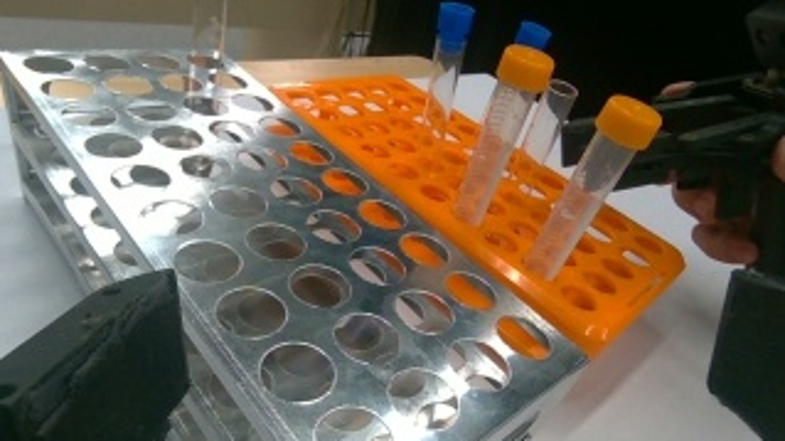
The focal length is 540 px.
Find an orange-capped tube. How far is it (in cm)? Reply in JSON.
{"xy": [628, 121], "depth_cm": 19.1}
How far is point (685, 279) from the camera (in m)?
0.384
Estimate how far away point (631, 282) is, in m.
0.263
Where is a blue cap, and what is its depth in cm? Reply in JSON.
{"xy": [535, 35], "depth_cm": 27.7}
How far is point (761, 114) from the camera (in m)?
0.249
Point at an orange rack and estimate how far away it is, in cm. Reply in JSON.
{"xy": [362, 112], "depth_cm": 33.6}
